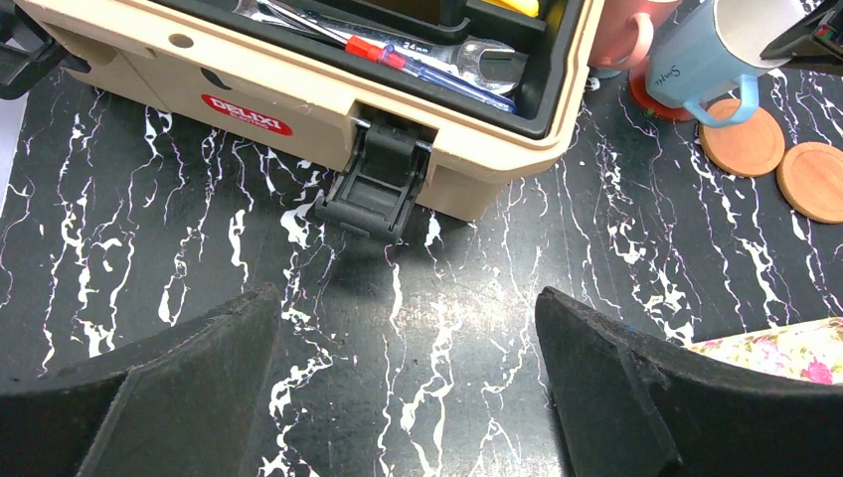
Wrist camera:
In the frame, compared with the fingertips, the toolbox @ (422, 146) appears higher.
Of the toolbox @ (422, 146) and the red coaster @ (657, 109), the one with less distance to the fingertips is the toolbox.
